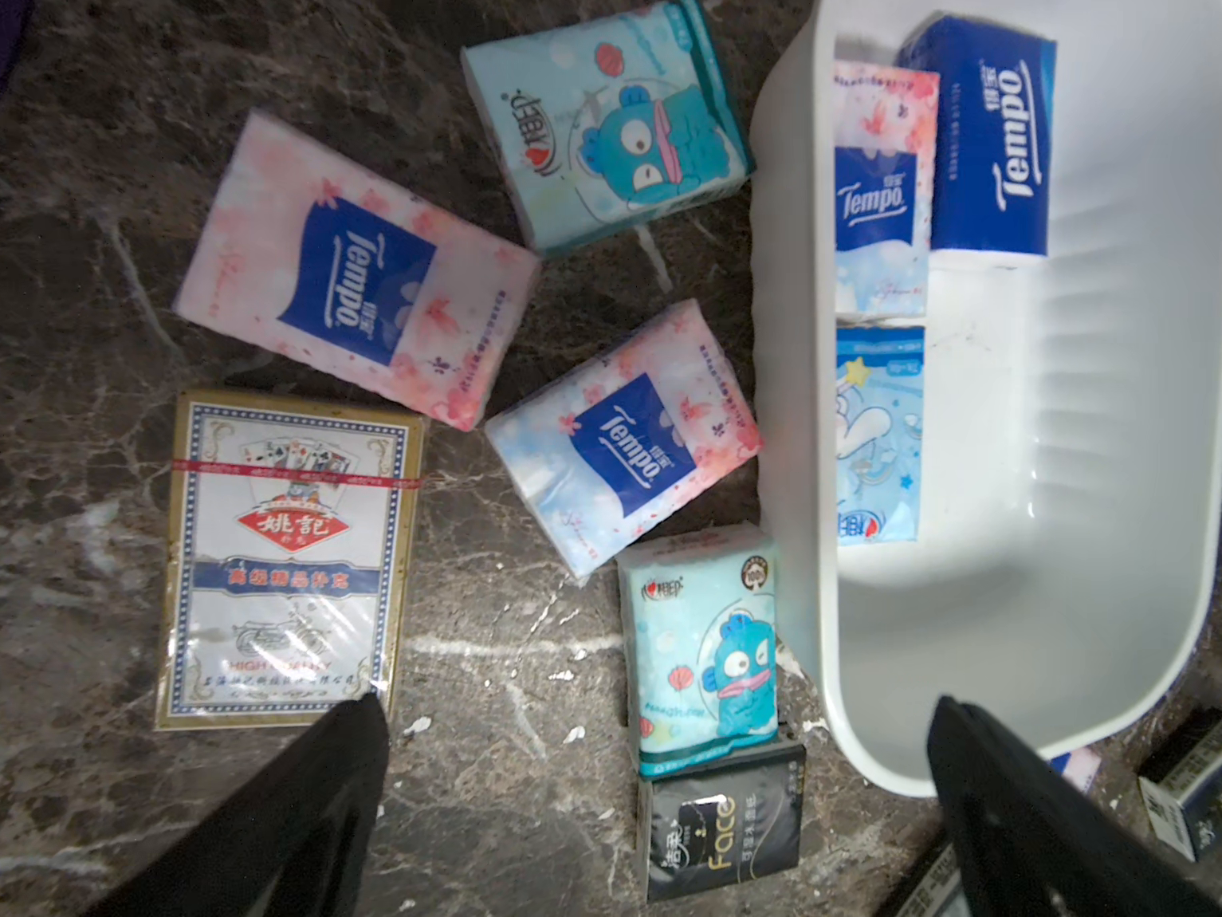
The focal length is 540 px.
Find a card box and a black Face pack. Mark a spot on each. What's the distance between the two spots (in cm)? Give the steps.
Card box: at (286, 556), depth ~ 14.9 cm
Black Face pack: at (721, 823), depth ~ 19.6 cm
Gap in the image plane ~ 16.1 cm
Depth gap = 19.6 - 14.9 = 4.7 cm
Straight-line distance = sqrt(gap in the image plane**2 + depth gap**2) = sqrt(16.1**2 + 4.7**2) = 16.8 cm
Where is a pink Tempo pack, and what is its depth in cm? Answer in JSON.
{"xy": [358, 265], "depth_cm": 13.6}
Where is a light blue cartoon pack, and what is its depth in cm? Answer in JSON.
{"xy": [880, 432], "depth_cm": 18.4}
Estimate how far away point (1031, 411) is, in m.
0.24
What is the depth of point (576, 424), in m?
0.16
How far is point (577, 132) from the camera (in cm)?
14.9
